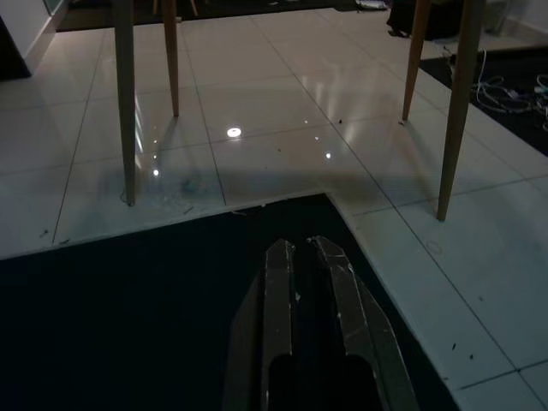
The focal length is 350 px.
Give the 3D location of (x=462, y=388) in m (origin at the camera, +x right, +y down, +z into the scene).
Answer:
(0.424, 0.419, 0.792)

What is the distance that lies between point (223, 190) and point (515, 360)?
0.951 meters

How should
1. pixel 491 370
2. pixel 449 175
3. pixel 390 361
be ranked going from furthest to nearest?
1. pixel 449 175
2. pixel 491 370
3. pixel 390 361

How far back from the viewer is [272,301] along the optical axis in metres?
0.080

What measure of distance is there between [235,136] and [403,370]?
1427 mm

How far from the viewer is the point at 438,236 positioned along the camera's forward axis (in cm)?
108.2

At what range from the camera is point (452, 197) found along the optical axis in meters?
1.212

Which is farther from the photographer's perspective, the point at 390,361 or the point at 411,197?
the point at 411,197

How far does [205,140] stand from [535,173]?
128.3 centimetres

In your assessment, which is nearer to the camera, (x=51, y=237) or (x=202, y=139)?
(x=51, y=237)

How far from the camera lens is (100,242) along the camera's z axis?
105.2 cm

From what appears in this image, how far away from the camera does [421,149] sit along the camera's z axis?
1388mm

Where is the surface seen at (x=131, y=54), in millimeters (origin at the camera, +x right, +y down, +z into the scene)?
(-389, -402, 923)

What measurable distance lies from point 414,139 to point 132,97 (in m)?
1.079

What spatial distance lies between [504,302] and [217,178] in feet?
3.146

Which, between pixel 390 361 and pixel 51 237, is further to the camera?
pixel 51 237

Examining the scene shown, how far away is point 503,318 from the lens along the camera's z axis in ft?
2.972

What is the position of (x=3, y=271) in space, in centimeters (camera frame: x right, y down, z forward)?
(-77.8, 18.8, 98.4)

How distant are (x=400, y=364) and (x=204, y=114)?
5.260ft

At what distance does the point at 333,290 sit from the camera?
81 millimetres

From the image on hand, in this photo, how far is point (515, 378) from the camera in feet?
2.652

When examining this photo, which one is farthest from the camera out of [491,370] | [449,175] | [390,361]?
[449,175]

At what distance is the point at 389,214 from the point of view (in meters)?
1.142
